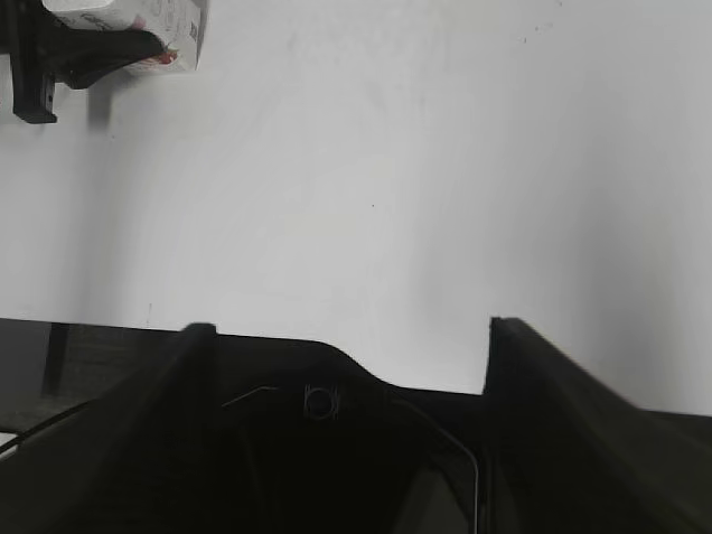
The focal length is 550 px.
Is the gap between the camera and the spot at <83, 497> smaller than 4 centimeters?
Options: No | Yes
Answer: No
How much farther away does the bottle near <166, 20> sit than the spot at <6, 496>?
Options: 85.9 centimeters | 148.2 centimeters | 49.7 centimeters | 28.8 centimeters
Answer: 28.8 centimeters
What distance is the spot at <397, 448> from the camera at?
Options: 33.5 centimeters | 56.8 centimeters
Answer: 33.5 centimeters
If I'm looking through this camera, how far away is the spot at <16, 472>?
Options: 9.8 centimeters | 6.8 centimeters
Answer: 6.8 centimeters
